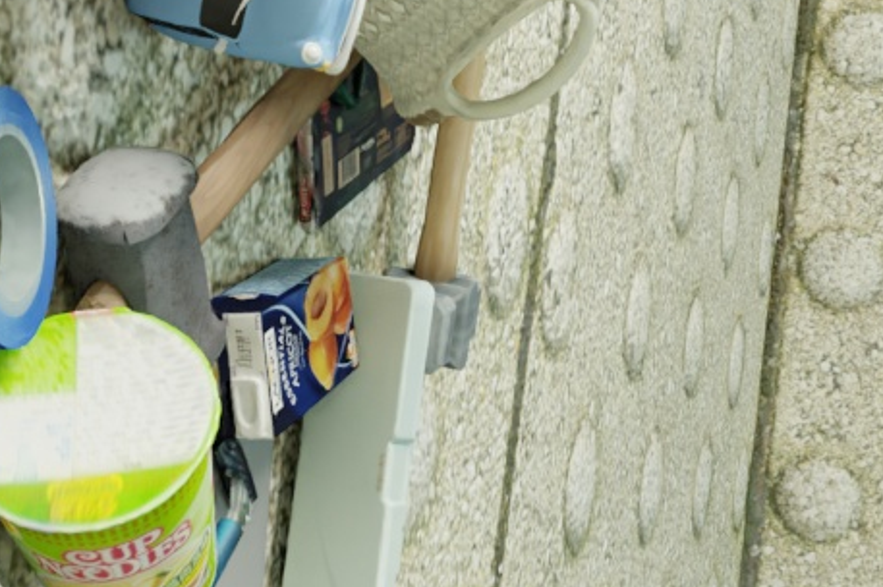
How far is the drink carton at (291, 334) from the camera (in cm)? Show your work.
Edges: (259, 269), (321, 399)
True size ≈ 7.0 cm
Apparent size = √((321 - 259)² + (399 - 269)²) = 144 px
Focal length ≈ 1770 px
Depth = focal length · true size / apparent size = 1770 · 7.0 / 144 = 86.0 cm
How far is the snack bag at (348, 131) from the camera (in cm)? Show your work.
Edges: (298, 221), (414, 124)
True size ≈ 8.4 cm
Apparent size = √((414 - 298)² + (221 - 124)²) = 151 px
Depth = focal length · true size / apparent size = 1770 · 8.4 / 151 = 98.5 cm
